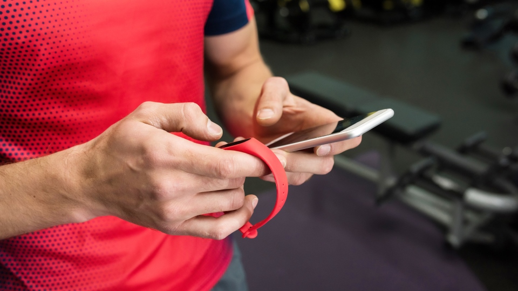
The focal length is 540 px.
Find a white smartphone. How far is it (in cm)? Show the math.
Position in the image: (331, 132)
Edge pixels: (268, 147), (393, 114)
Apparent span = sqrt((393 - 268)**2 + (147 - 114)**2) = 129 px
Real span ~ 9.5 cm
Distance = focal length * real span / apparent span = 540 * 9.5 / 129 = 39.8 cm
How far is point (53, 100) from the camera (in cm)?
41.2
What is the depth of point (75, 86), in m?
0.41
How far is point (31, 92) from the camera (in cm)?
40.2
